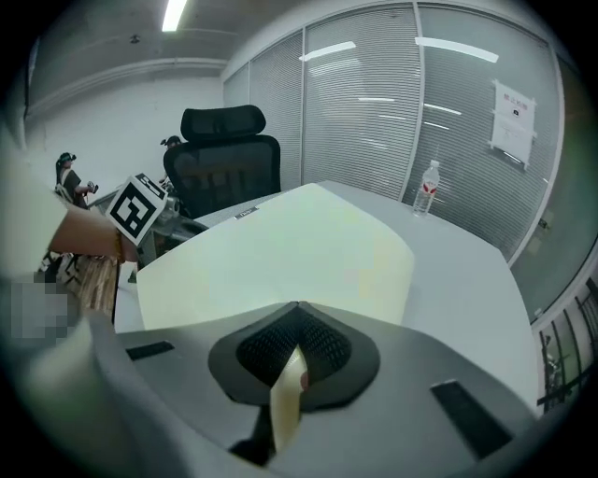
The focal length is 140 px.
How far off is the spot at pixel (x=390, y=176) from whoever took this picture, in centimetres? A rough figure will do. Reply in plain English.

Looks like 94 centimeters.

How far off is the cover at (x=281, y=253) from whoever took this picture, in centimetres? A rough figure will do. Reply in plain English.

Looks like 14 centimeters.

How far off is the spot at pixel (x=325, y=170) from whoever took this picture, in centimetres? A rough figure will do. Reply in plain English.

Looks like 131 centimeters.

How far off is the black office chair at (x=225, y=160) from whoever took this picture, in centimetres? A rough figure will do. Reply in plain English.

Looks like 50 centimeters.

How far off is the spot at pixel (x=416, y=139) from whoever took this picture, in centimetres? A rough figure will do. Reply in plain English.

Looks like 68 centimeters.

How far off is the spot at pixel (x=225, y=295) from whoever took this picture, in centimetres? A rough figure will do. Reply in plain English.

Looks like 12 centimeters.

Say the depth of the spot at pixel (x=306, y=168). Use centimetres. A rough figure will do. Reply in plain English.

Estimated at 146 centimeters.

How far into the scene is the spot at pixel (x=356, y=119), counting from the camera, in centimetres? A rough figure will do. Reply in plain English.

Roughly 90 centimeters from the viewpoint.

